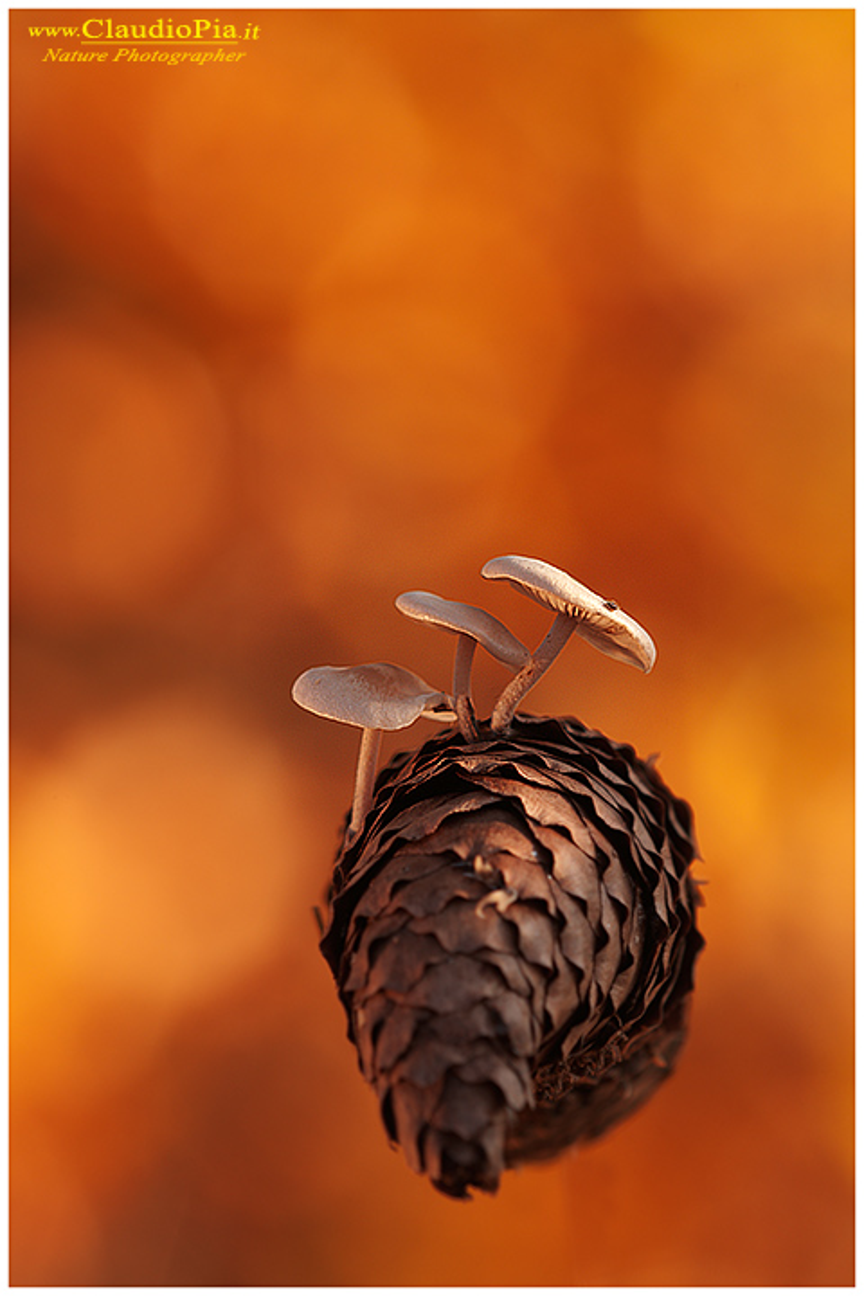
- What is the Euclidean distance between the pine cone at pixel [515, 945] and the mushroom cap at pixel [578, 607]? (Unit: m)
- 0.034 metres.
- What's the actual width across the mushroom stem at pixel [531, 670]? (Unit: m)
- 0.002 metres.
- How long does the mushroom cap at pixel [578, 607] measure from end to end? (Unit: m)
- 0.020 metres.
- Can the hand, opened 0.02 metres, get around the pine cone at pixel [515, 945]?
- No.
